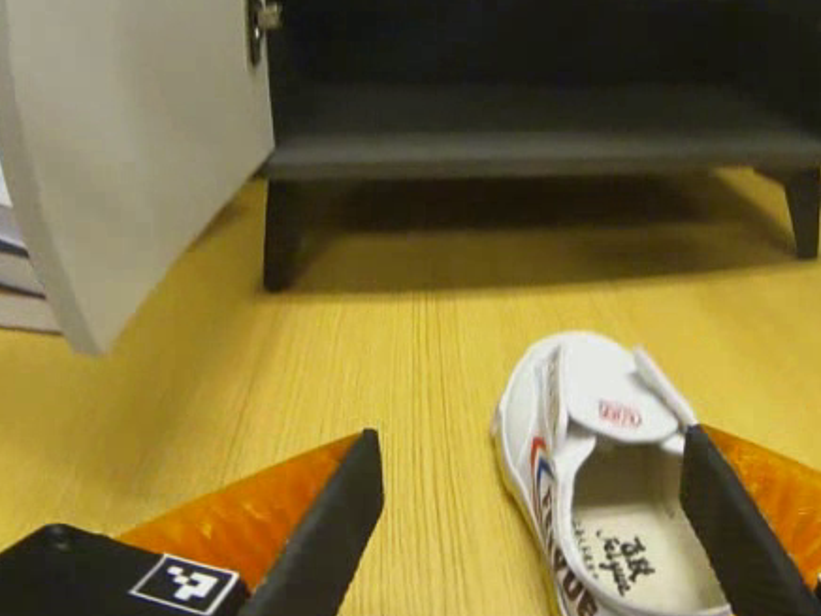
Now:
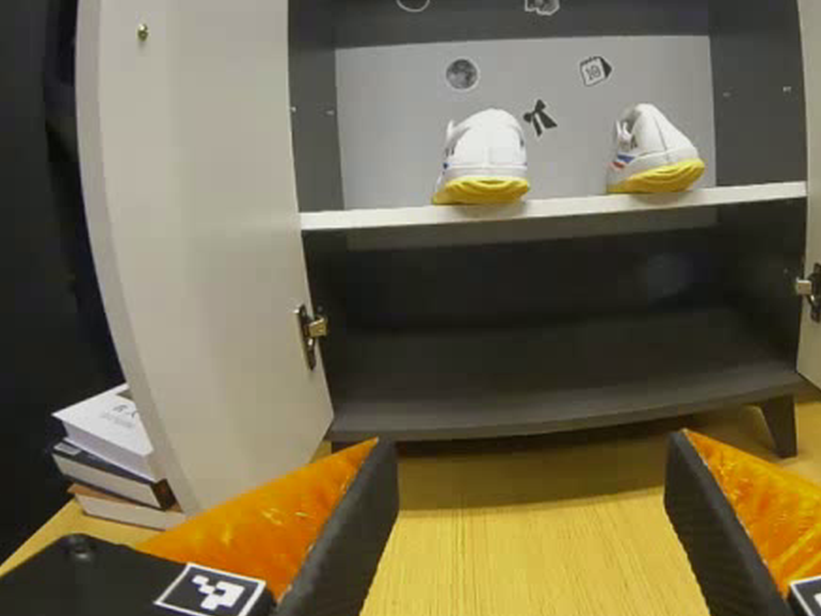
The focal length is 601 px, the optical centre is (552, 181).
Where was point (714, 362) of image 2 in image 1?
[732, 125]
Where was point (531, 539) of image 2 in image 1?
[524, 316]
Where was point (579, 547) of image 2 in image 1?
[585, 325]
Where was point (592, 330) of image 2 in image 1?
[582, 95]
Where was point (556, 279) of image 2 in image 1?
[545, 35]
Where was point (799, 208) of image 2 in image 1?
out of view
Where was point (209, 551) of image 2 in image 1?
on the gripper
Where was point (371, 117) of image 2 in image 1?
out of view
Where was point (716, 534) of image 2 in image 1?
on the gripper
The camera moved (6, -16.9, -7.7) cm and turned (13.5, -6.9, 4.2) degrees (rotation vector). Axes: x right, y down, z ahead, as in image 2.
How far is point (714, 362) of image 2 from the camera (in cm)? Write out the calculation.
Same point in image 1: (732, 125)
Lens distortion: too large to triangulate
Depth ~ 61.5 cm
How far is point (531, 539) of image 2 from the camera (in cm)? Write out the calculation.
Same point in image 1: (524, 316)
Lens distortion: too large to triangulate
Depth ~ 47.0 cm
